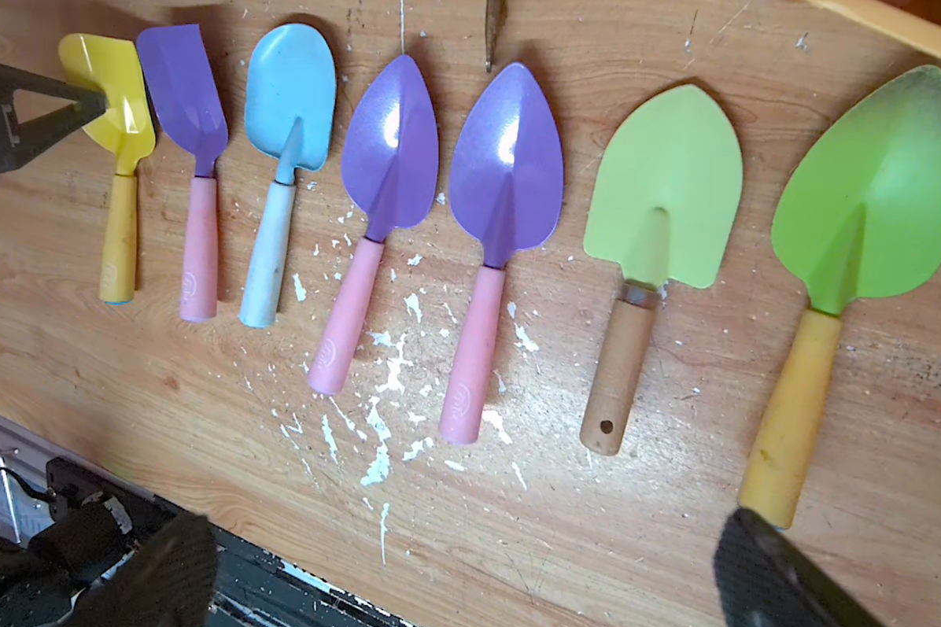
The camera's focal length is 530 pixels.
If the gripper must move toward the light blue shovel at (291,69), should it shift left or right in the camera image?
left
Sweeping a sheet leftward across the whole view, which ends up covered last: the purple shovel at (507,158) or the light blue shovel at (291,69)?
the light blue shovel
